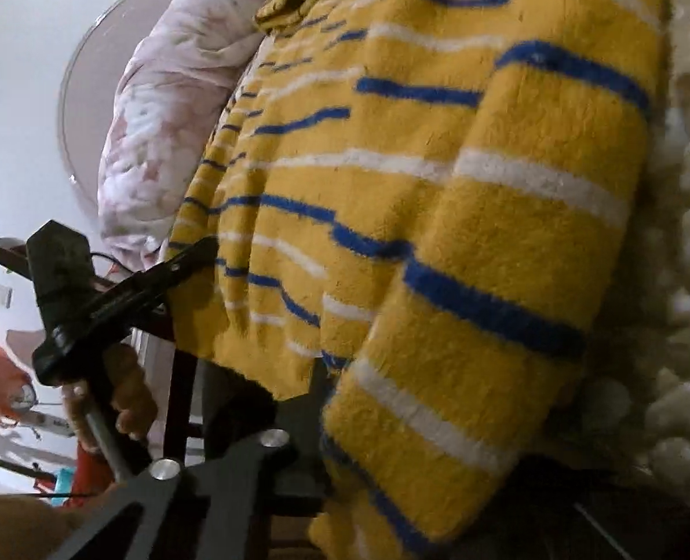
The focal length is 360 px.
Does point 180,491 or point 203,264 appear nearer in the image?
point 180,491

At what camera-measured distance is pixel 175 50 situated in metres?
0.538

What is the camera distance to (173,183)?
63.9 centimetres

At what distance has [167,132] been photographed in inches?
23.53

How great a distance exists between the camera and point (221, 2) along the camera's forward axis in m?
0.538

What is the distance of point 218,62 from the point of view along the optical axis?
23.14 inches

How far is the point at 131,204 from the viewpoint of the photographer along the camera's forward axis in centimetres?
61.8

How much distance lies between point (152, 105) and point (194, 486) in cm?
73.8

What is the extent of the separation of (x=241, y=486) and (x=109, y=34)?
1796 millimetres

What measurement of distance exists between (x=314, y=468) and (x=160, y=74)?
765mm

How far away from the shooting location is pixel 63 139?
1.005m

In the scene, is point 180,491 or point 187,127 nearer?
point 180,491

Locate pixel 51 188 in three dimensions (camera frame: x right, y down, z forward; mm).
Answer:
(-1162, -357, 1021)

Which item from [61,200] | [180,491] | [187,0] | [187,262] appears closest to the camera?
[180,491]

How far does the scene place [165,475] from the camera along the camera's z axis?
66 mm

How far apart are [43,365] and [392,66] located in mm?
267

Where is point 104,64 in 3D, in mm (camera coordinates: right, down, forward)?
(-1019, -909, 1047)

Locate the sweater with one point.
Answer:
(465, 178)
